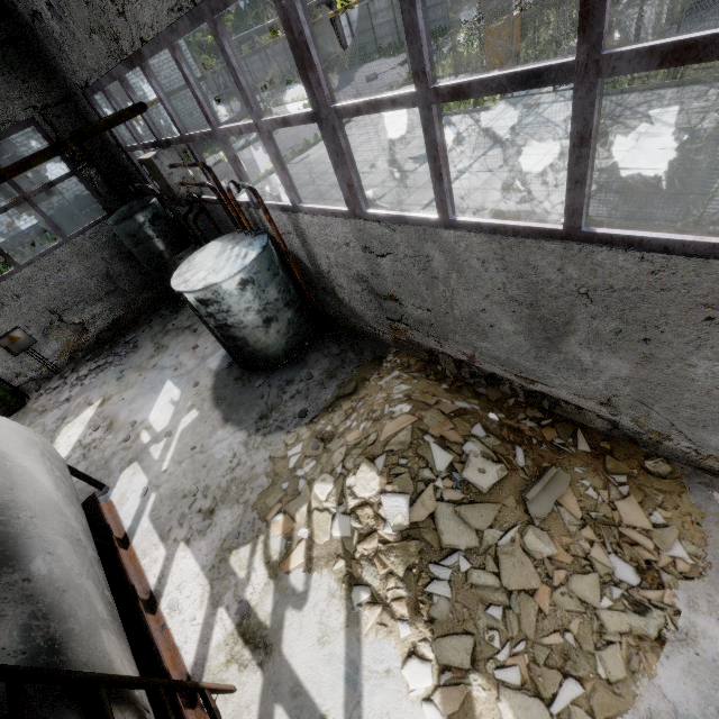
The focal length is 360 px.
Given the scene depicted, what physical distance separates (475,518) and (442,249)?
3007 millimetres

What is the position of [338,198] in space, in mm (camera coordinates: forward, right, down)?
(12984, -751, -5823)

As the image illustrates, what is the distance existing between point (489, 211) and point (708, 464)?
23.6 feet

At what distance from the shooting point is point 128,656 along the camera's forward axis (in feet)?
10.7

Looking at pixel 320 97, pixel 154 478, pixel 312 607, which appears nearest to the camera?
pixel 320 97

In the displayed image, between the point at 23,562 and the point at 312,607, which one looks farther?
the point at 312,607

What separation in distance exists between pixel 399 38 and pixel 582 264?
4351cm

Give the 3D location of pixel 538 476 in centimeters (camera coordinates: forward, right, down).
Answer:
(415, 207, 135)

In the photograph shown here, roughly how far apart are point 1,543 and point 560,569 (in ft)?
17.0

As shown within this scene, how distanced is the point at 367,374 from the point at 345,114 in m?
3.91

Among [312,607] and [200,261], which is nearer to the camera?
[312,607]

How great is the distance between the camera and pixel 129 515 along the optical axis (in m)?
6.05

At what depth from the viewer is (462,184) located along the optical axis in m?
10.6

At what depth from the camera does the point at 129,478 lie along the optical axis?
665cm

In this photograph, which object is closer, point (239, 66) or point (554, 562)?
point (554, 562)

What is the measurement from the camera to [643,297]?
3014 mm

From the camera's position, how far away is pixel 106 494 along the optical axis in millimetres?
6551

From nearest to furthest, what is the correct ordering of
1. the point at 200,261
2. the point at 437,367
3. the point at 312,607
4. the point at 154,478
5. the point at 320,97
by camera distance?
the point at 320,97 → the point at 312,607 → the point at 437,367 → the point at 154,478 → the point at 200,261

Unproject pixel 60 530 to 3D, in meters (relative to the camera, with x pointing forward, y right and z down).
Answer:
(3.79, -3.16, 1.81)

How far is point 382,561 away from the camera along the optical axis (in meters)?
3.99

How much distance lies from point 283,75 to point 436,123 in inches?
2062

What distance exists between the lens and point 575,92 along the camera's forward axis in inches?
95.0

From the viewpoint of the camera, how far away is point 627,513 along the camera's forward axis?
383cm
